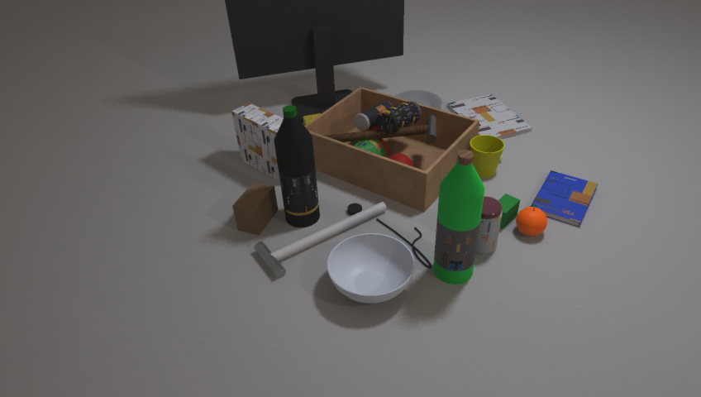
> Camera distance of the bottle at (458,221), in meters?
1.06
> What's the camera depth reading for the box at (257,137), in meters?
1.46
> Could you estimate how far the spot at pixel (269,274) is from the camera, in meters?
1.22
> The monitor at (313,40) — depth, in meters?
1.66
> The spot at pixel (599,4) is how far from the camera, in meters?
2.50
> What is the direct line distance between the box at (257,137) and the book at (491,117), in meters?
0.75
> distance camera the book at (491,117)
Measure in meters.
1.70
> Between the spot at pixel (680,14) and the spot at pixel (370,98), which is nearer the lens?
spot at pixel (370,98)
